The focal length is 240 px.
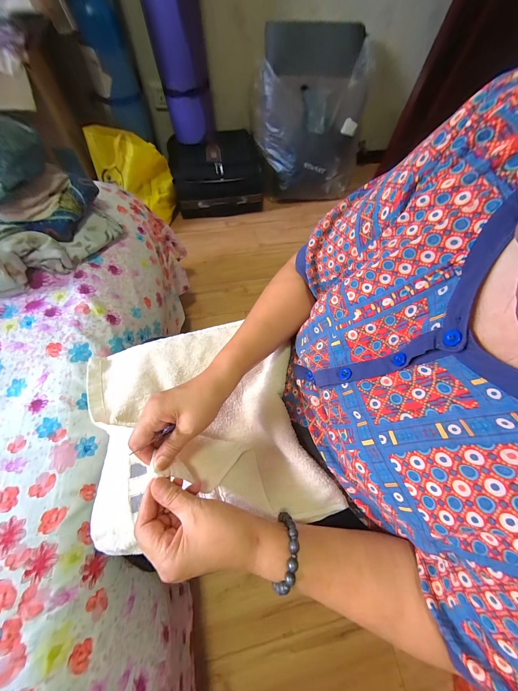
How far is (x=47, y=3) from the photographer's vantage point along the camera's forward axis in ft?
2.45

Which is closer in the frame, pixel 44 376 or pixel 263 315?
pixel 263 315

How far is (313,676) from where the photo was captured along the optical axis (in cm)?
58.6

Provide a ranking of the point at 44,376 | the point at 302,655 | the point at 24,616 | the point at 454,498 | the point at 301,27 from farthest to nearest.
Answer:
the point at 301,27 → the point at 302,655 → the point at 44,376 → the point at 24,616 → the point at 454,498

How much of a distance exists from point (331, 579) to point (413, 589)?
0.272ft

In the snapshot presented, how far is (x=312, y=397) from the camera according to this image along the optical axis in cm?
31.6

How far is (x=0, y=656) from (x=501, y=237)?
0.61 meters

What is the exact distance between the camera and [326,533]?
271 mm

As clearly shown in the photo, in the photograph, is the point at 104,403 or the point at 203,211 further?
the point at 203,211

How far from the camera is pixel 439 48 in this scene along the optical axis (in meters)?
0.87

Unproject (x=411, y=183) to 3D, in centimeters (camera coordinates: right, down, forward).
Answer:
(13.7, -14.5, 21.9)

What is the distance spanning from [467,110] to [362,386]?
0.24m

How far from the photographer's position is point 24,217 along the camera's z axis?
1.479 feet

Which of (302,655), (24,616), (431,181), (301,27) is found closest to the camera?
(431,181)

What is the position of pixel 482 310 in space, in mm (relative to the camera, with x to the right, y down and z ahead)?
(161, -25, 175)

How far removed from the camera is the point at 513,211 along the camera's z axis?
0.528 ft

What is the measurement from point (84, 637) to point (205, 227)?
1383 millimetres

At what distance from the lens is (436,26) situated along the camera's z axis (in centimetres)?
110.7

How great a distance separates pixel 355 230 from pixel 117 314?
1.508ft

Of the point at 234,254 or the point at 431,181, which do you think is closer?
the point at 431,181

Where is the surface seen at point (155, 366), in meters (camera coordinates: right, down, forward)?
(-0.166, 0.033, 0.391)

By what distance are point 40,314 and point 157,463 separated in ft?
1.27

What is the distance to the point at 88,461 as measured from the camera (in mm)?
372
